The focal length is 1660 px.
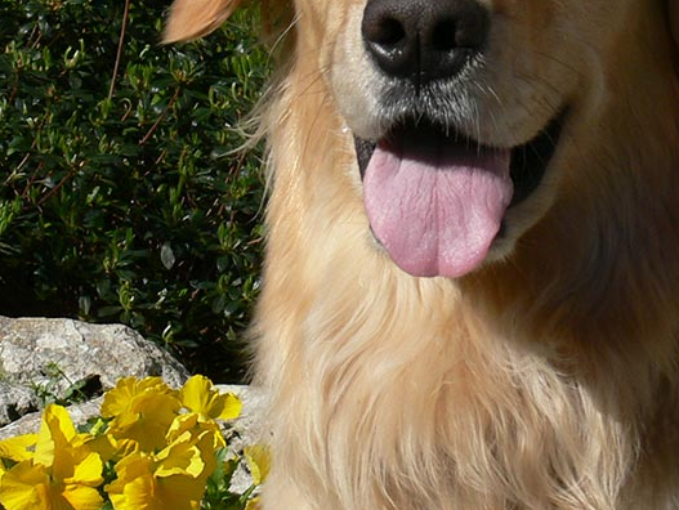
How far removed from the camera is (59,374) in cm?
375

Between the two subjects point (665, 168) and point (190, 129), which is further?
point (190, 129)

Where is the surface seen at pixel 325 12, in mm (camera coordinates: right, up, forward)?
(-22, 371, 2515)

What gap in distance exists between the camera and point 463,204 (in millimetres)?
2290

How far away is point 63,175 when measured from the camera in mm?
4335

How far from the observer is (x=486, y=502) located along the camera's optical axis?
7.86 feet

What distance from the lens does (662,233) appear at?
2435mm

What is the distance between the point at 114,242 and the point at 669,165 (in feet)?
6.99

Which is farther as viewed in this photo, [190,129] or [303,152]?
[190,129]

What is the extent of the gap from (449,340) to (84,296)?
2192mm

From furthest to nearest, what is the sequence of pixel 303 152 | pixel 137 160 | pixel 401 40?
1. pixel 137 160
2. pixel 303 152
3. pixel 401 40

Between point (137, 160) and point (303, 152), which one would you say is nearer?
point (303, 152)

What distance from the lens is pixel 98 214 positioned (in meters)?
4.33

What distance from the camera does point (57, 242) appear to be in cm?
438

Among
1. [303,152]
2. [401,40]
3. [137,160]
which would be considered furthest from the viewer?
[137,160]

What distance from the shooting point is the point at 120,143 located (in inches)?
172

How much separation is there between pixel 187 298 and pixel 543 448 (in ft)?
7.49

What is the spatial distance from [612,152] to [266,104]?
2.17 feet

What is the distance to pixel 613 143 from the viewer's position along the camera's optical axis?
8.02 ft

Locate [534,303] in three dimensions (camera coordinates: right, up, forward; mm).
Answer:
(282, -69, 2414)

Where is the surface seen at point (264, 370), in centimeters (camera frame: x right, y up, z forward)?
(-12, -18, 264)

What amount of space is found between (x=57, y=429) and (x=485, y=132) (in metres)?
1.21

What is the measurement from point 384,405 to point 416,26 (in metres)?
0.60
